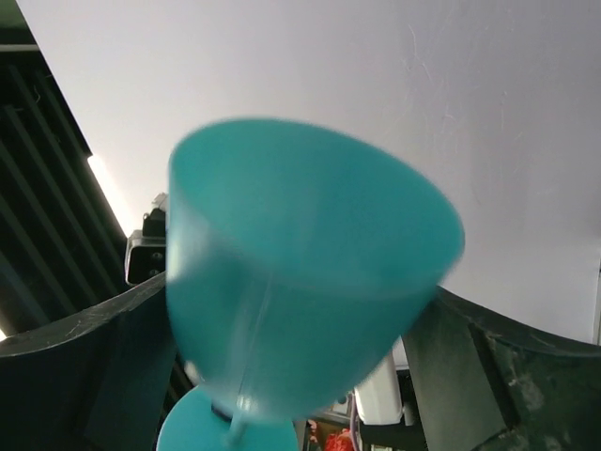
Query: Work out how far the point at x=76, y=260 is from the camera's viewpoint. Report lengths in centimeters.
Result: ~237.7 centimeters
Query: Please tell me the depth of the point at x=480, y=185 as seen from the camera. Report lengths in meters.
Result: ~0.667 meters
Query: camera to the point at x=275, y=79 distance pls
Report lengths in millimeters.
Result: ~622 millimeters
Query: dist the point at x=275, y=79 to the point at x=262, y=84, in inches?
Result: ~0.9 inches
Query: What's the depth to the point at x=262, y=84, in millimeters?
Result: ~627 millimeters
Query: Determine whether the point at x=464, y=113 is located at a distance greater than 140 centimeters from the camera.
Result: No
